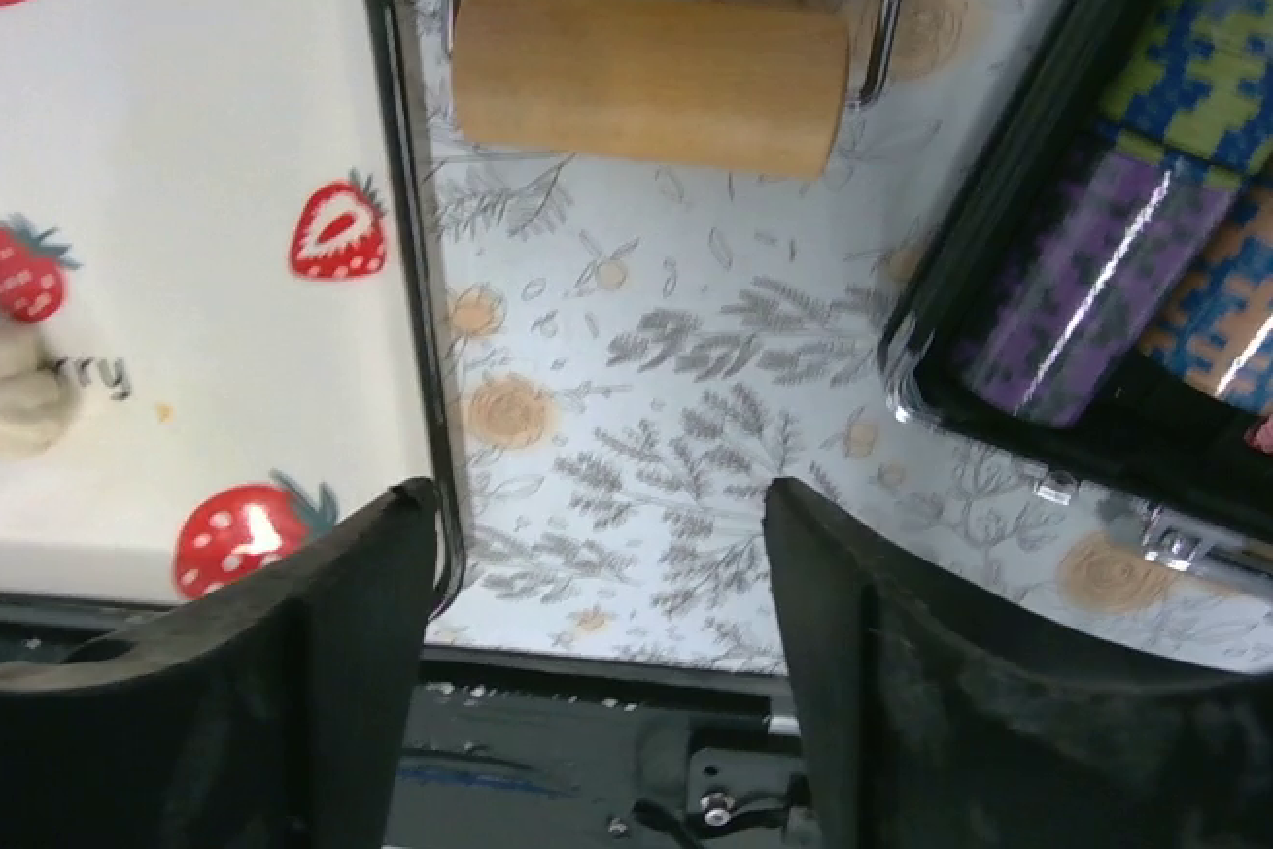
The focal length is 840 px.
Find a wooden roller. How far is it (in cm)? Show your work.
Location: (640, 76)
Opposite edges: (453, 57), (844, 99)
Size in the image = √((844 − 453)² + (99 − 57)²) = 393 px
Real size ≈ 9.3 cm
Distance from the camera = focal length × real size ÷ size in the image = 840 × 9.3 ÷ 393 = 19.9 cm
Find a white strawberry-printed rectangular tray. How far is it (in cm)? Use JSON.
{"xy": [90, 144], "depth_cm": 26.1}
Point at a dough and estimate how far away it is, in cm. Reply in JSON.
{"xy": [4, 401], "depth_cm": 28.3}
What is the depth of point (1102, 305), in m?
0.201
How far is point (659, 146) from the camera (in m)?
0.211
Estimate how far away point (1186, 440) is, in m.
0.235
